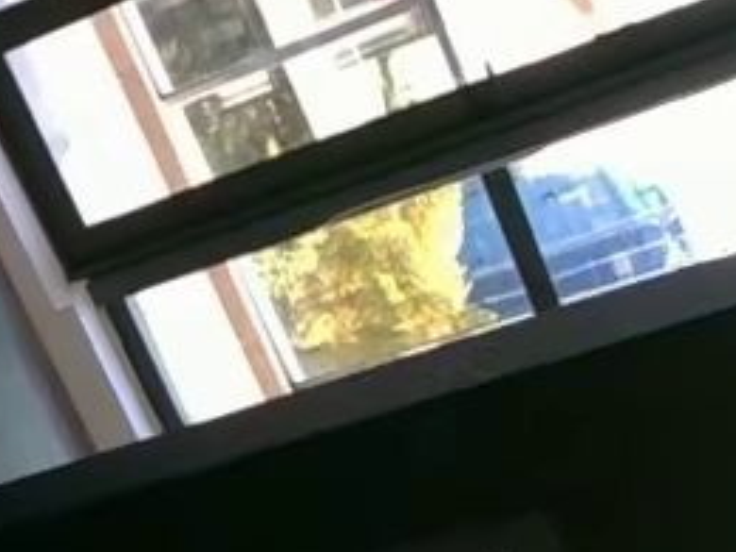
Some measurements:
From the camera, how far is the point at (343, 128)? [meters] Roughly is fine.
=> roughly 3.12 m
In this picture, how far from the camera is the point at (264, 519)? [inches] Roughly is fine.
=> roughly 17 in
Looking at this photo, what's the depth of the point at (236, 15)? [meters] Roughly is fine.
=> roughly 3.01 m
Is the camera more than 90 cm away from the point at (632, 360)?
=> no
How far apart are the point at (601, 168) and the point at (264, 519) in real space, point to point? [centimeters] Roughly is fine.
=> roughly 294 cm
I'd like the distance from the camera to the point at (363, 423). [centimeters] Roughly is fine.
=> roughly 41 cm
